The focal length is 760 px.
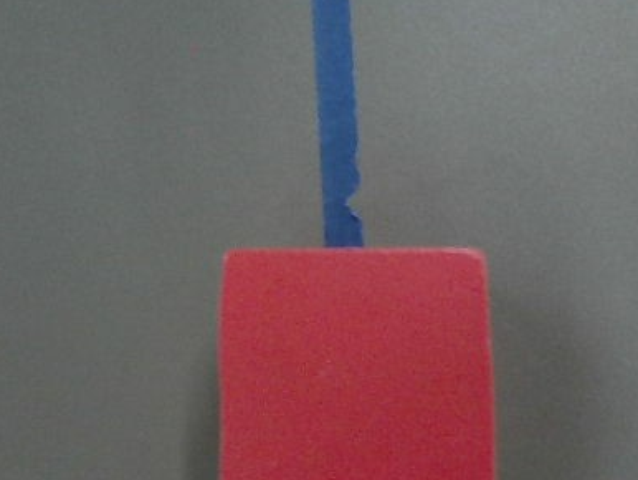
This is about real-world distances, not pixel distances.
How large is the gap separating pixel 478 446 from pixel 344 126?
91 millimetres

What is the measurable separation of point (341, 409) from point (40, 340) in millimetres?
93

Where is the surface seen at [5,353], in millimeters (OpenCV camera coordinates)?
(-79, 29, 194)

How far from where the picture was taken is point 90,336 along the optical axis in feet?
0.634

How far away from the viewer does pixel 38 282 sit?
0.195 metres

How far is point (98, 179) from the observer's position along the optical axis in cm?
19.7

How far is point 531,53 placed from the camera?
0.637 feet

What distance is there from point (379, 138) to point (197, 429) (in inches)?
3.38

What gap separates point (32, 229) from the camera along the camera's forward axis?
19.7cm

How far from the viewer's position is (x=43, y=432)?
191mm

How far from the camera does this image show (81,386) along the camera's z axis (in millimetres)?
192

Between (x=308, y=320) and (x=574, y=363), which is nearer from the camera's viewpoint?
(x=308, y=320)

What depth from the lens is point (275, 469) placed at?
5.42 inches

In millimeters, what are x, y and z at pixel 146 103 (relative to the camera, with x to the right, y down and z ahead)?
(-45, -35, 199)

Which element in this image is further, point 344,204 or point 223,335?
point 344,204

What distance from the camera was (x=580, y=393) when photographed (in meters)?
0.185

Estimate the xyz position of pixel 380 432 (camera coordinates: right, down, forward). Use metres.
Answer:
(0.011, 0.035, 0.137)

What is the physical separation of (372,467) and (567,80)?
0.370 ft

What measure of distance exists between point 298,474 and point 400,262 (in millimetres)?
42

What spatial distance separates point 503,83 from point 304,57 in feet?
0.168

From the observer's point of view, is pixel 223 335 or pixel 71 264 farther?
pixel 71 264
